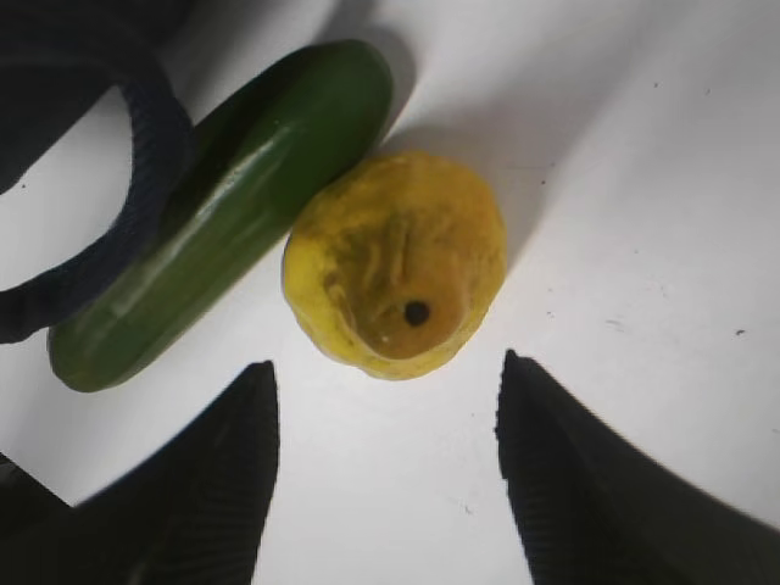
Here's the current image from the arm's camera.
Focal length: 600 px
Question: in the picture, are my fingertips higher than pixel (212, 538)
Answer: yes

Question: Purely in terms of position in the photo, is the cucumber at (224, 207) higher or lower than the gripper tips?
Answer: higher

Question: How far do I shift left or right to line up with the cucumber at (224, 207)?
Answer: left 2.0 inches

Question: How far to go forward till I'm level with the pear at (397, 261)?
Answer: ~1.8 inches

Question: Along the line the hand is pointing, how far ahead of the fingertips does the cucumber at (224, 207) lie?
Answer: ~3.3 inches

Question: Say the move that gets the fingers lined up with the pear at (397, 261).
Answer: right 0.1 inches, then up 0.4 inches

